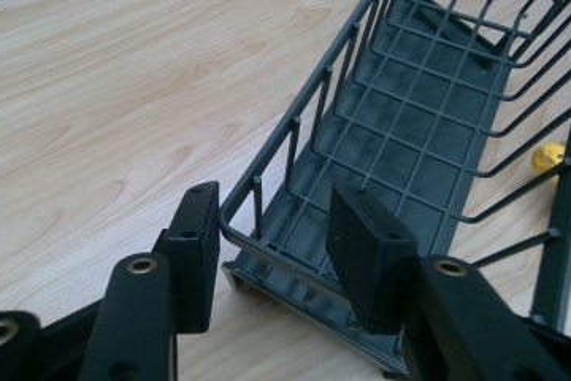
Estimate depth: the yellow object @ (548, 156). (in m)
0.198
